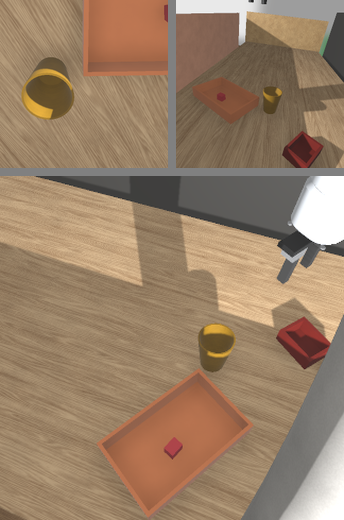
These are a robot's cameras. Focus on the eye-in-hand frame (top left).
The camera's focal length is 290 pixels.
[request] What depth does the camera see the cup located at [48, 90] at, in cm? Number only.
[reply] 47.1
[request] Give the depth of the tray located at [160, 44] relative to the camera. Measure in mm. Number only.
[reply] 466
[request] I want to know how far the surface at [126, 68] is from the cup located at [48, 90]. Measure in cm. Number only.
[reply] 13.0
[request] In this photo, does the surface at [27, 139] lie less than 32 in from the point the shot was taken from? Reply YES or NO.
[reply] YES.
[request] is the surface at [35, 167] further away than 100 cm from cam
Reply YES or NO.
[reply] NO.
